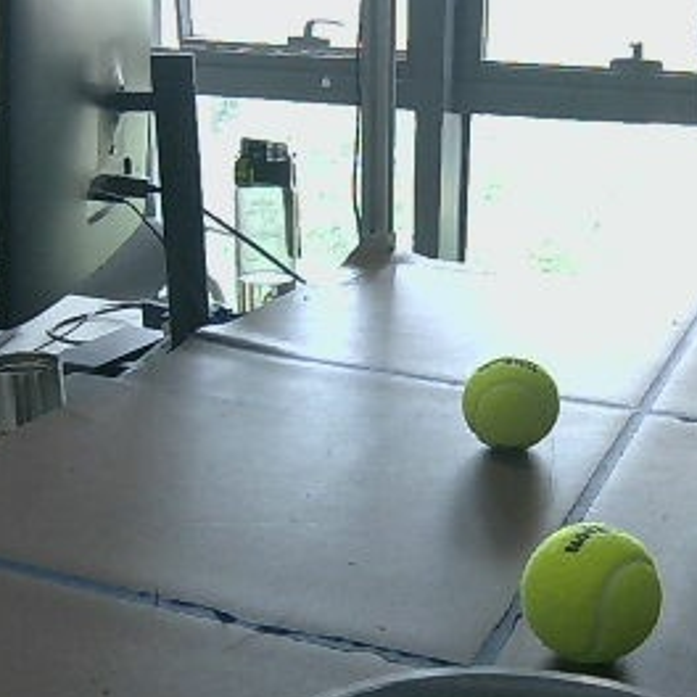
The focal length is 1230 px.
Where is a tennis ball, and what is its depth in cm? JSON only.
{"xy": [587, 579], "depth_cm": 57.2}
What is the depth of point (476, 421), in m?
0.841
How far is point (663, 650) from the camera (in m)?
0.611
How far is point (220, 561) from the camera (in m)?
0.686
